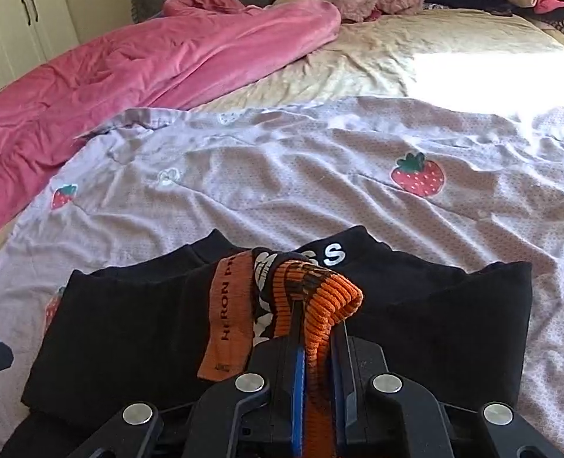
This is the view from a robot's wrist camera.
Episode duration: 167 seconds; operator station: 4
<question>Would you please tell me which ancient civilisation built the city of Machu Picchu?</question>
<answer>Machu Picchu was built by the Inca civilisation.</answer>
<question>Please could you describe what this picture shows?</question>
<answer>A black gripper is holding the ribbed orange part of a black garment on a bed with a strawberry-patterned sheet and a pink blanket behind it.</answer>
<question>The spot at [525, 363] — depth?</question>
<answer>184 mm</answer>
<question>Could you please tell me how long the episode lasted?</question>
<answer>The episode lasted 167 seconds.</answer>
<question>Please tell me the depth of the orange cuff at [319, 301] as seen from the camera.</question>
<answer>107 mm</answer>
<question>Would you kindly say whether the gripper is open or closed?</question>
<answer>Nearly closed, on the orange fabric.</answer>
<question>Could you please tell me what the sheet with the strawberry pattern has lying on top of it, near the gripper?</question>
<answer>A black garment with orange parts is lying on the strawberry-patterned sheet.</answer>
